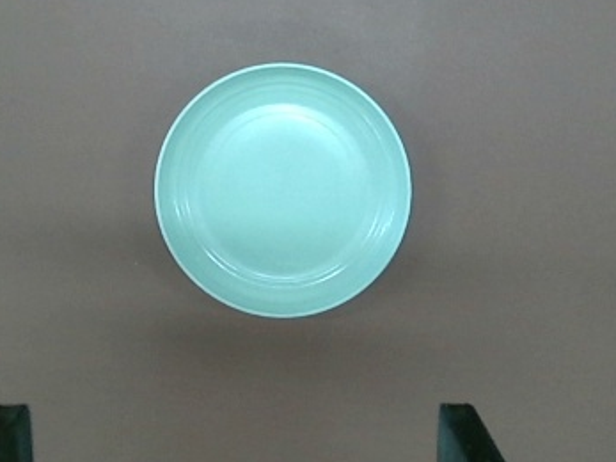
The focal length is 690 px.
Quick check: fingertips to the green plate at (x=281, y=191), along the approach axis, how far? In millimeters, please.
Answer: Approximately 387 millimetres.
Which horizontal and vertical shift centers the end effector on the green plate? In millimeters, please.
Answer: 10 millimetres to the right / 3 millimetres up.
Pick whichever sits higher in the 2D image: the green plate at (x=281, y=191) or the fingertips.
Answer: The green plate at (x=281, y=191).
